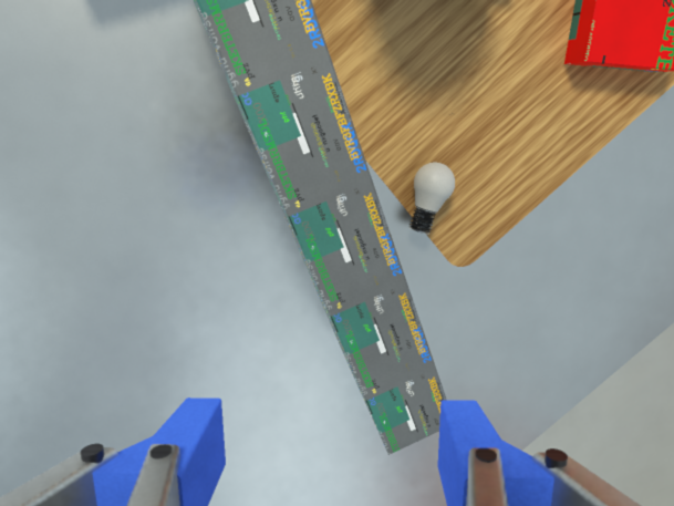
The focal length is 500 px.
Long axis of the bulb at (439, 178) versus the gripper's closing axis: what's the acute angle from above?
74°
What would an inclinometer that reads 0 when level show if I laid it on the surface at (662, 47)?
0°
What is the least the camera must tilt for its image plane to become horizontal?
21°
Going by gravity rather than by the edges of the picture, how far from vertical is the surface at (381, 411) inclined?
90°
